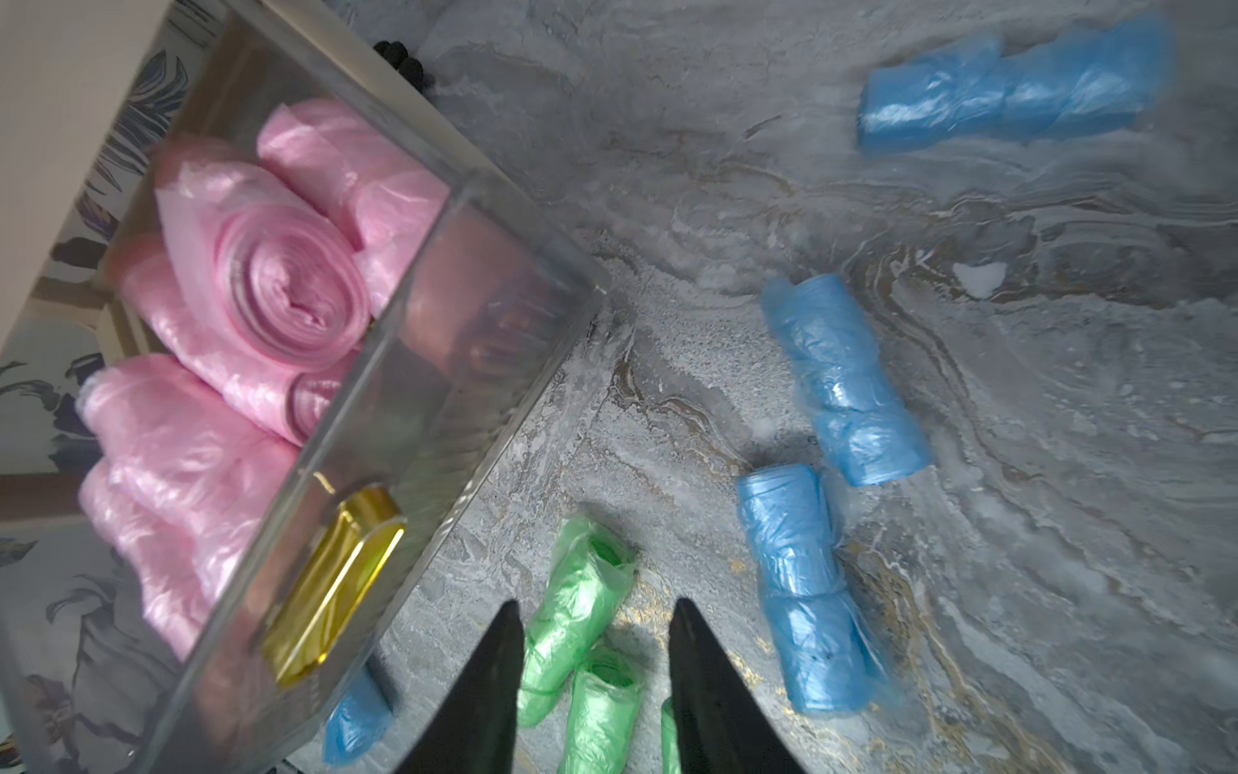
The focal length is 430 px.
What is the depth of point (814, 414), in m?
0.22
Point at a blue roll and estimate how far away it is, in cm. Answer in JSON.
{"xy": [870, 436], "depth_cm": 20.1}
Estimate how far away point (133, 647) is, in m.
0.48
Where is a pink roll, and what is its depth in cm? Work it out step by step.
Pixel: (268, 278)
Edges: (198, 319), (300, 199)
Apparent size = sqrt((300 - 198)^2 + (319 - 199)^2) = 157 px
Actual size ≈ 3.9 cm
Depth = focal length * actual size / apparent size = 430 * 3.9 / 157 = 10.7 cm
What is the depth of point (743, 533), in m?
0.23
